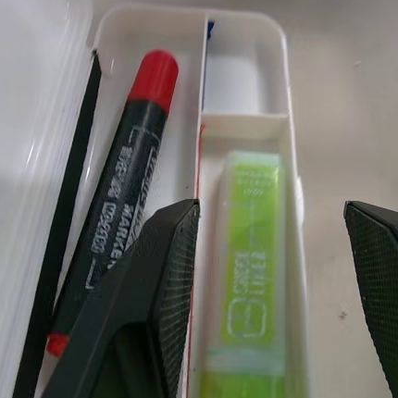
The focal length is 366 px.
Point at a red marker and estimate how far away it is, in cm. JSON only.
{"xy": [125, 201], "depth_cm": 12.4}
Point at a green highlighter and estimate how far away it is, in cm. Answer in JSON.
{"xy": [252, 276], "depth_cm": 11.6}
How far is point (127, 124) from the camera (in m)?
0.135
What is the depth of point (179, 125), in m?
0.153
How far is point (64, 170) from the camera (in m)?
0.131
